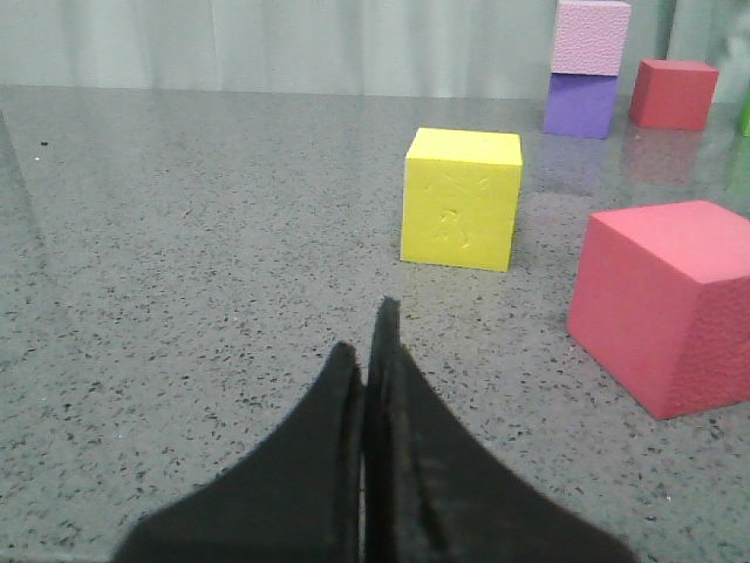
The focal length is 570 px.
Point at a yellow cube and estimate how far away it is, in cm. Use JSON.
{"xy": [462, 175], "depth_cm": 29.7}
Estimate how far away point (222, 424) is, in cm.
20.9
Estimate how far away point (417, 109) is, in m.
0.666
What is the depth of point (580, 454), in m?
0.200
